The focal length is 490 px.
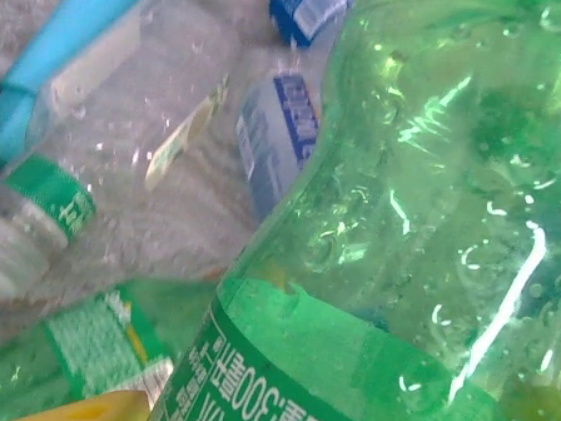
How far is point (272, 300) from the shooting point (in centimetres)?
6.2

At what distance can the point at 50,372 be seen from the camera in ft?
0.534

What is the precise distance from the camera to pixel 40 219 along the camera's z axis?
0.200m

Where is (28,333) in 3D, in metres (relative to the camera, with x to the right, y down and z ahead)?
(-0.085, 0.042, 0.168)

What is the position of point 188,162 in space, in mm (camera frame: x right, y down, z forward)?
(-51, -27, 280)

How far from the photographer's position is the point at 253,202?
0.907 feet

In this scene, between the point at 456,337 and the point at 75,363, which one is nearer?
the point at 456,337

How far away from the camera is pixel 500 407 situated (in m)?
0.058

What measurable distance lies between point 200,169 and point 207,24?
76 mm

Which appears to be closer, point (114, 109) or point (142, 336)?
point (142, 336)

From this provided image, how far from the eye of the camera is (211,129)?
295 millimetres

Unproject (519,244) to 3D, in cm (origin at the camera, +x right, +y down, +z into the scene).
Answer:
(3.3, 0.5, 6.7)

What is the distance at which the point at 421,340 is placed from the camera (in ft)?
0.200

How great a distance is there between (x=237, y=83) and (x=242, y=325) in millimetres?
223

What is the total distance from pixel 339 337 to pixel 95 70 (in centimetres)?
20.6

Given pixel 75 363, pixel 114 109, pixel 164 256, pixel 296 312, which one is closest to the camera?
pixel 296 312

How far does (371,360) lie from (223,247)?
20.9cm

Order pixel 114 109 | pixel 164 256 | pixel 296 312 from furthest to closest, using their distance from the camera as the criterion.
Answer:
pixel 164 256 > pixel 114 109 > pixel 296 312

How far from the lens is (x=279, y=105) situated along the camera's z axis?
0.797 feet

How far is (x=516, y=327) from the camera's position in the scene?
0.207ft

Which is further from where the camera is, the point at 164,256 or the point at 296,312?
the point at 164,256

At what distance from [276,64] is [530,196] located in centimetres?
20.4

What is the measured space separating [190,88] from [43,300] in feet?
0.390
